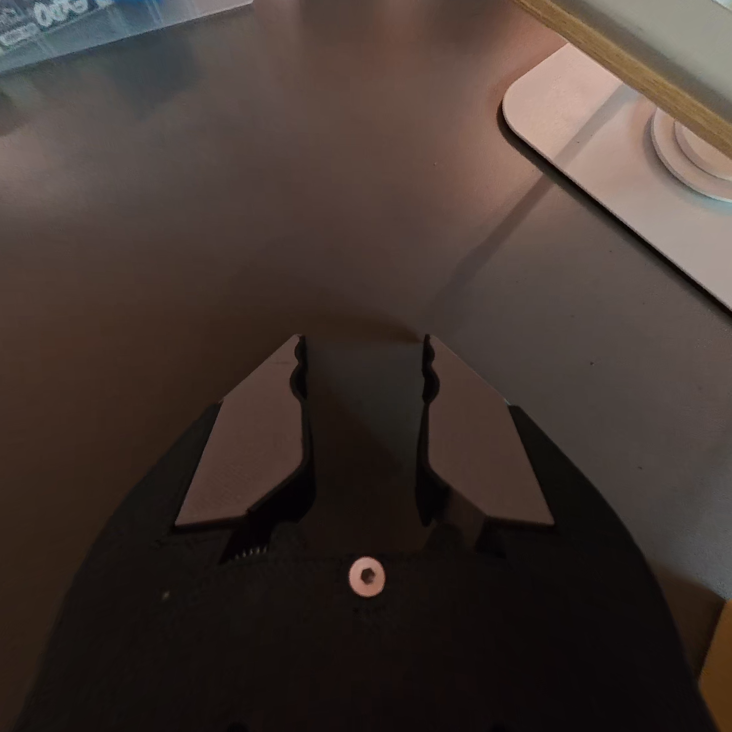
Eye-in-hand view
Euclidean distance the spot at pixel (62,8) to the dark brown tabletop located at (277,198): 159 mm
depth of the spot at pixel (704,123): 94 mm
the spot at pixel (269,39) camera distance: 204 mm
